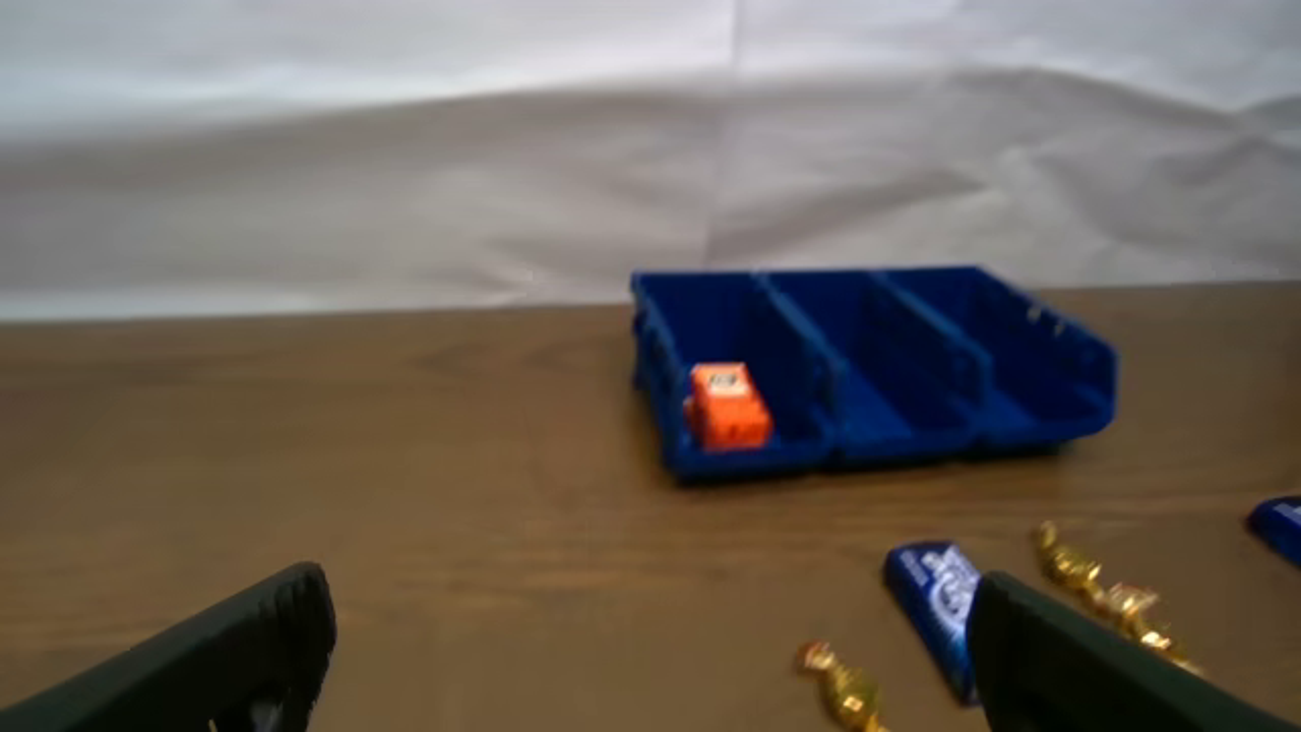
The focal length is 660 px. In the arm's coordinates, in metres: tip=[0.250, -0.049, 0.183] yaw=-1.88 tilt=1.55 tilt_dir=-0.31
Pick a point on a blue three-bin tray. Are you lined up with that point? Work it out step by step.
Blue three-bin tray: pixel (915, 364)
Going straight down, the gripper lands: below the image
Gap right in the image ≈ 0.186 m
Gap up in the image ≈ 0.360 m
Image right, in the arm's axes = (cos(yaw), sin(yaw)) = (cos(-1.88), sin(-1.88)) = (-0.304, -0.953)
Image up, in the arm's axes = (-sin(yaw), cos(yaw)) = (0.953, -0.304)
Move = gap right × image right + gap up × image up = 0.186 × (-0.304, -0.953) + 0.360 × (0.953, -0.304) = (0.287, -0.287) m
Target = tip + move = (0.250, -0.049) + (0.287, -0.287) = (0.537, -0.336) m
Length of the move = √(0.287² + (-0.287)²) = 0.406 m
Lined up (within 0.02 m)? 0.406 ≥ 0.02, so no
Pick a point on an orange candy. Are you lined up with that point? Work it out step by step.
Orange candy: pixel (728, 417)
Going straight down, the gripper lands: below the image
Gap right in the image ≈ 0.049 m
Gap up in the image ≈ 0.278 m
Image right, in the arm's axes = (cos(yaw), sin(yaw)) = (cos(-1.88), sin(-1.88)) = (-0.304, -0.953)
Image up, in the arm's axes = (-sin(yaw), cos(yaw)) = (0.953, -0.304)
Move = gap right × image right + gap up × image up = 0.049 × (-0.304, -0.953) + 0.278 × (0.953, -0.304) = (0.250, -0.131) m
Target = tip + move = (0.250, -0.049) + (0.250, -0.131) = (0.500, -0.180) m
Length of the move = √(0.250² + (-0.131)²) = 0.282 m
Lined up (within 0.02 m)? 0.282 ≥ 0.02, so no
